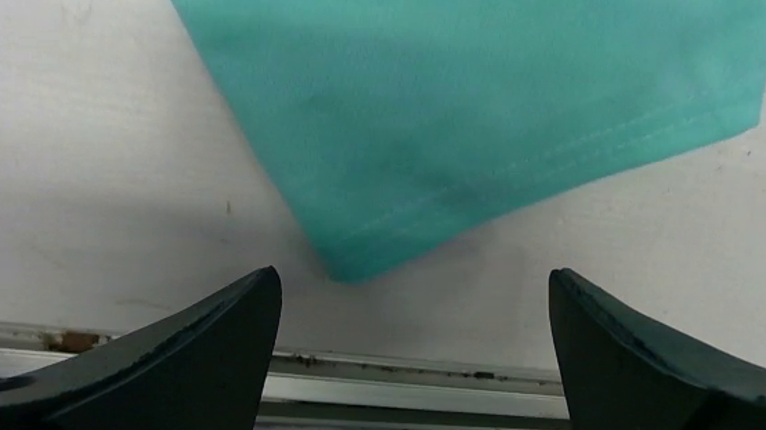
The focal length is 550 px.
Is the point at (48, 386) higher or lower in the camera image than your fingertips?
lower
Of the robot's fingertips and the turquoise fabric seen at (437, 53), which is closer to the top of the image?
the turquoise fabric seen at (437, 53)
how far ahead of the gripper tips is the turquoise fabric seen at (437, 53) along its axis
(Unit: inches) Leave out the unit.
1.5
